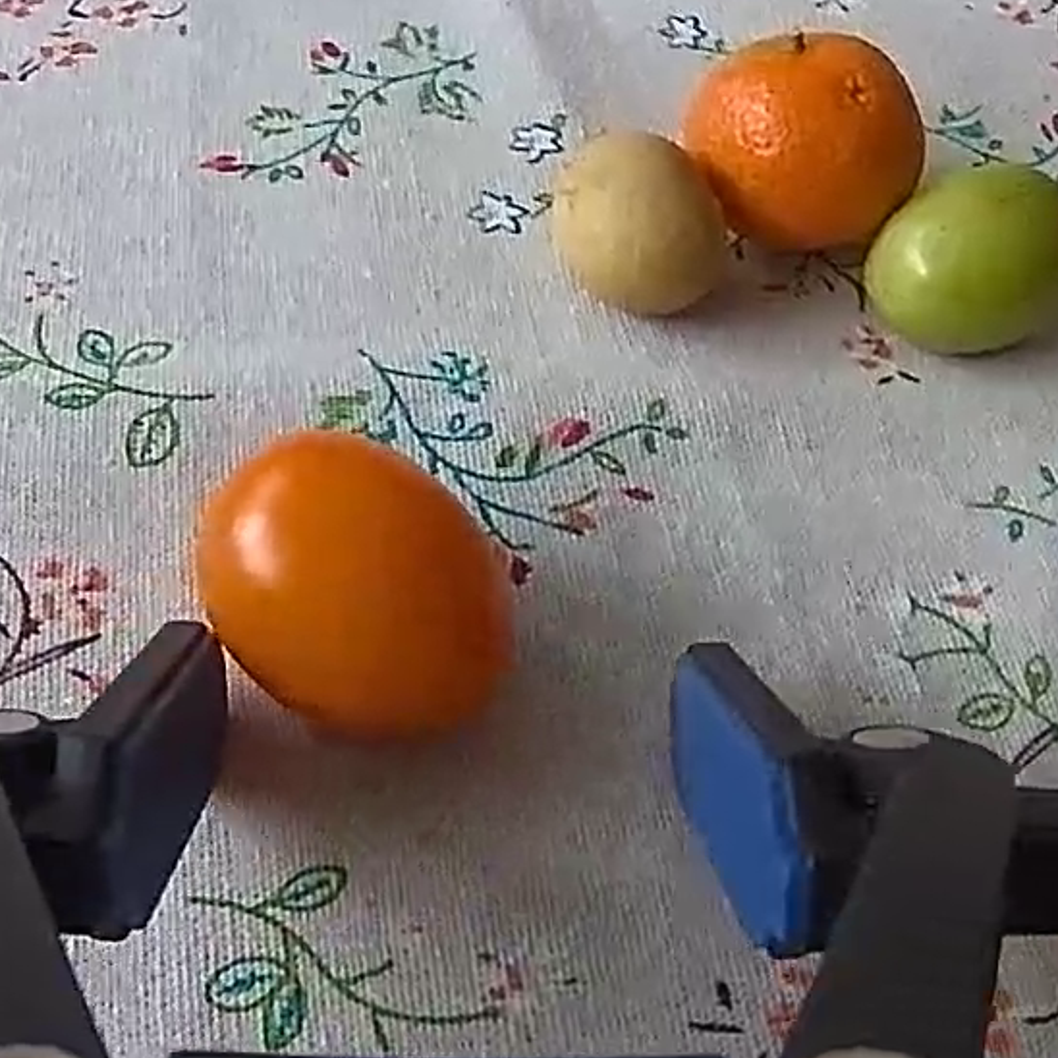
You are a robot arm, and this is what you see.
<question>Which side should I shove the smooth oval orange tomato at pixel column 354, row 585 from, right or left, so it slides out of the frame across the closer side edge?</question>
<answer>right</answer>
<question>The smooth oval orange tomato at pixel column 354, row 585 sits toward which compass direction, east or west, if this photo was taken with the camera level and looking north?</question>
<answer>west</answer>
